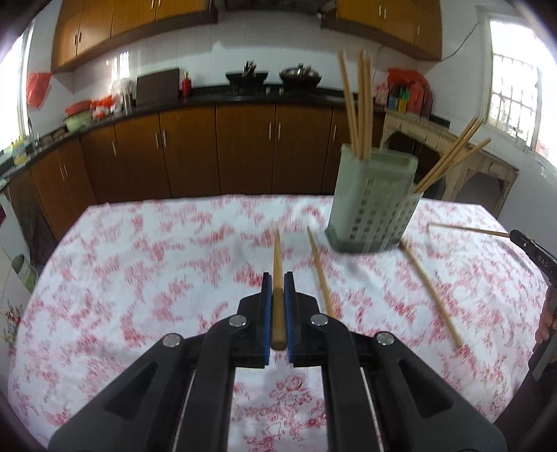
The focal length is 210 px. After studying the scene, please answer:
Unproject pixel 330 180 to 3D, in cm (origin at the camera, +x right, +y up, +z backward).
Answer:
(40.8, 35.4, -158.7)

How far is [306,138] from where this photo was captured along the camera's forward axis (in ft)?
4.435

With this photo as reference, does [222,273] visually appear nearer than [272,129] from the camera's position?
Yes

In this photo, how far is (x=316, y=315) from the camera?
8.1 centimetres

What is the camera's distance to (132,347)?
6.51 inches

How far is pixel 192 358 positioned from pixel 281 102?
1392 mm

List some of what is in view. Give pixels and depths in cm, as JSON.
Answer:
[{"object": "green holder", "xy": [373, 198], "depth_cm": 25.1}]

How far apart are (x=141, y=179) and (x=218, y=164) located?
0.611 meters

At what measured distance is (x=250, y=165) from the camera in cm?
142.2

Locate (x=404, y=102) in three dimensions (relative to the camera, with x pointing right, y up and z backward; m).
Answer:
(1.183, 1.164, -1.484)

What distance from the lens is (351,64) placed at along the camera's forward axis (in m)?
1.463

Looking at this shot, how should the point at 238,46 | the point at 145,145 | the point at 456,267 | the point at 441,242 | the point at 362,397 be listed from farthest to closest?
the point at 238,46
the point at 145,145
the point at 441,242
the point at 456,267
the point at 362,397

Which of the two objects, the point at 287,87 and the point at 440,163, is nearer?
the point at 440,163

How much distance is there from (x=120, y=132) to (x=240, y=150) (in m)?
0.896

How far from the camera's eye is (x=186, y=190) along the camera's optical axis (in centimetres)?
146.5

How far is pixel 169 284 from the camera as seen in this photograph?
243mm

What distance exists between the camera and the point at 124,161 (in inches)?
47.84

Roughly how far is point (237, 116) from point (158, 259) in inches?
46.72
